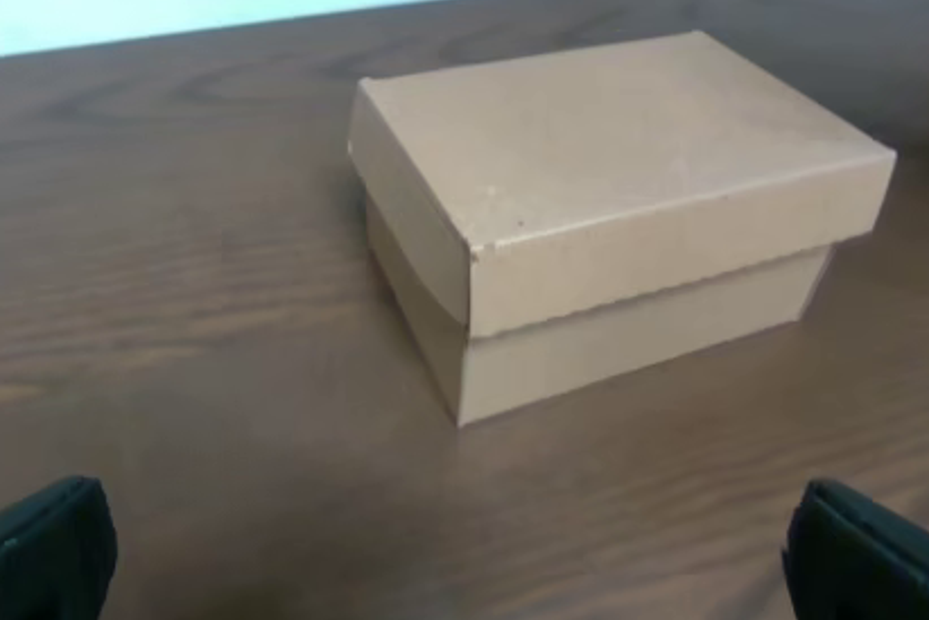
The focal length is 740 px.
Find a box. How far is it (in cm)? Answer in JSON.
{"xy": [615, 188], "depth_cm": 28.0}
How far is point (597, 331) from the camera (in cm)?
31.3
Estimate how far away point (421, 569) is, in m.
0.278
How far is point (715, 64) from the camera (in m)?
0.368
